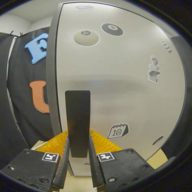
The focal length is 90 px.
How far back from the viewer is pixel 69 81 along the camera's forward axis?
136mm

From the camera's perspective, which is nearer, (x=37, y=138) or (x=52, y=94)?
(x=52, y=94)

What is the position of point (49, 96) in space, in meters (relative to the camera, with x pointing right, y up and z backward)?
(-0.080, -0.001, -0.137)

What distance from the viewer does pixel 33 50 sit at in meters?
0.585

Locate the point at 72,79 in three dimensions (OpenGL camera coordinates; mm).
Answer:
(-38, 31, -136)

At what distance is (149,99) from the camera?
154mm

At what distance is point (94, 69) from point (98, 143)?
0.124m

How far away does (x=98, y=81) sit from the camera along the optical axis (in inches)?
5.50

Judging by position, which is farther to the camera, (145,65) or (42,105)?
(42,105)

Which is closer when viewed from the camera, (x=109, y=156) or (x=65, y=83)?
(x=109, y=156)

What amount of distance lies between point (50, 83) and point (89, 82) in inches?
2.59

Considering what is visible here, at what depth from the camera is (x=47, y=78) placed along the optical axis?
0.131 meters

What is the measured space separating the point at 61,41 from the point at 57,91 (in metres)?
0.108

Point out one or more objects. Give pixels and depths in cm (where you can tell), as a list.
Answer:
- shoe cabinet door [116, 88]: 14.4 cm
- light tabletop [159, 158]

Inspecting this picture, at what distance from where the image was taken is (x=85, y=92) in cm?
10.3

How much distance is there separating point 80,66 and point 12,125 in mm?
1138

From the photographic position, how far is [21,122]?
0.673 metres

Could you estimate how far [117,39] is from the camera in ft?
0.419
